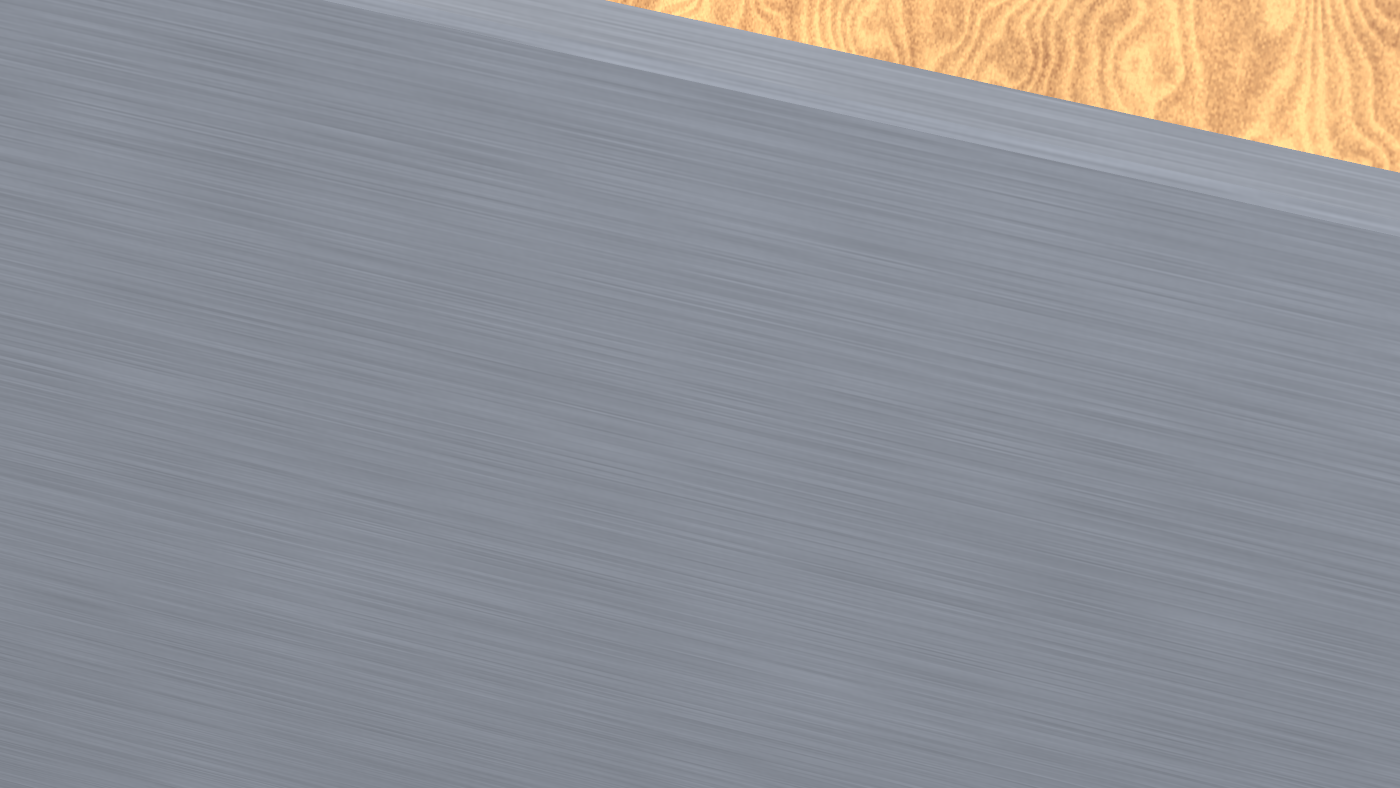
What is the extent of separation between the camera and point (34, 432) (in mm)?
358

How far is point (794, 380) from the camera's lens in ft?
1.035

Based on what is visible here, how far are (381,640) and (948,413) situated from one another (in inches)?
3.57

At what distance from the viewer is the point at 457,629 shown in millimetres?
366

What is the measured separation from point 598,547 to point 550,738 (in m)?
0.042

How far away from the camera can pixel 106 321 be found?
1.109 ft

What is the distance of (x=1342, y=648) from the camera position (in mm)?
326

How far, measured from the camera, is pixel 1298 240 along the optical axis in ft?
0.926

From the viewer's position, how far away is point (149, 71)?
12.02 inches

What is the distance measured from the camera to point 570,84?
29.1cm

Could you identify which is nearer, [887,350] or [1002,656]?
[887,350]

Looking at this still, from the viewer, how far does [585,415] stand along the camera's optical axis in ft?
1.079

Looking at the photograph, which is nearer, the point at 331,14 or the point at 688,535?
the point at 331,14

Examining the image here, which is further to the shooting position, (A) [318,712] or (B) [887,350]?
(A) [318,712]

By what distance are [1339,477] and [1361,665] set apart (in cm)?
3.1

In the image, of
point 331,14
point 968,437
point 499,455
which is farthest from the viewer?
point 499,455

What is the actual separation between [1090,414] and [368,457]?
8.4cm

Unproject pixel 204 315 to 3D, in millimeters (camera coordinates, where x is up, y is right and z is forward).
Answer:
(8, -53, 333)

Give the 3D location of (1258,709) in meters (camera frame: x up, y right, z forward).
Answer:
(-0.034, 0.061, 0.338)

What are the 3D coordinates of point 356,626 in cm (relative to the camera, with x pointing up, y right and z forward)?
(-2.8, -4.1, 37.1)

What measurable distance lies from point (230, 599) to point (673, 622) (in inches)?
2.26

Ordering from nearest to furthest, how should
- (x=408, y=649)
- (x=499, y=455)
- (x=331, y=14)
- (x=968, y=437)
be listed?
(x=331, y=14)
(x=968, y=437)
(x=499, y=455)
(x=408, y=649)

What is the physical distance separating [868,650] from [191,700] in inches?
3.78
